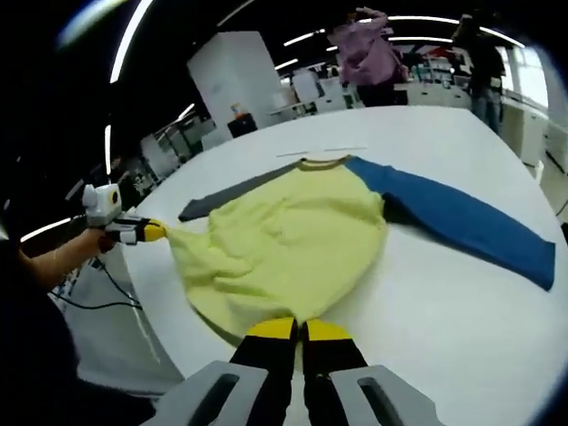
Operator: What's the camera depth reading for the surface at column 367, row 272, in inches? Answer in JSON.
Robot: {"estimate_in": 7.1}
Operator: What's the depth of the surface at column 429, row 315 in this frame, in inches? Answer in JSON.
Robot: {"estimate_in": 4.6}
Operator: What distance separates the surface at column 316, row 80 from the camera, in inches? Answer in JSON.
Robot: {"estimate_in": 80.9}
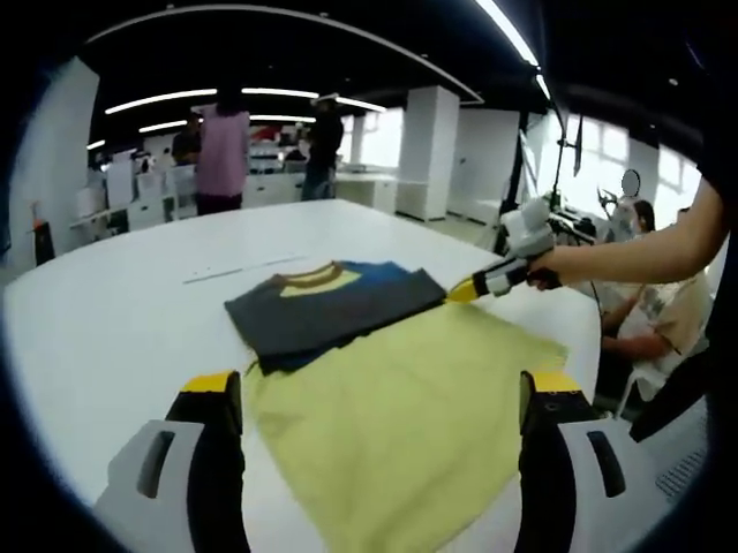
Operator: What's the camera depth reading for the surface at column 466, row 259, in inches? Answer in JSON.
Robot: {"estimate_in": 23.5}
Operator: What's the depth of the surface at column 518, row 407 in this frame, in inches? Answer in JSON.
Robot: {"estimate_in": 8.0}
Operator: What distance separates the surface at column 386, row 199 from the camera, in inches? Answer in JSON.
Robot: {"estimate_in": 125.9}
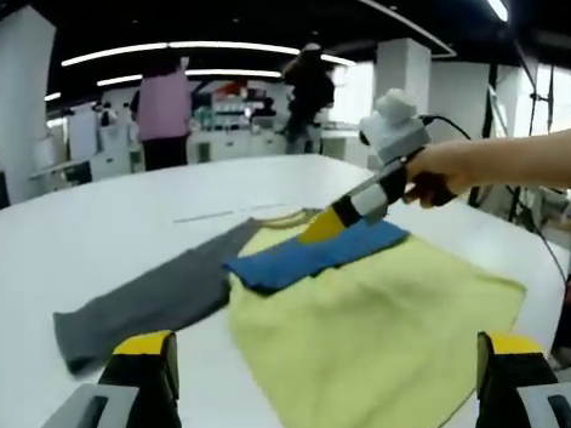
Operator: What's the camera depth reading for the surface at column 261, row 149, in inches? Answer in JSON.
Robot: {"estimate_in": 98.8}
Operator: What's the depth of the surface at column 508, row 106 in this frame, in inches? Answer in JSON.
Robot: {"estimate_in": 115.9}
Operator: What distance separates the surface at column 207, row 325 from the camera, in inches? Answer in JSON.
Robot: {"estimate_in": 9.6}
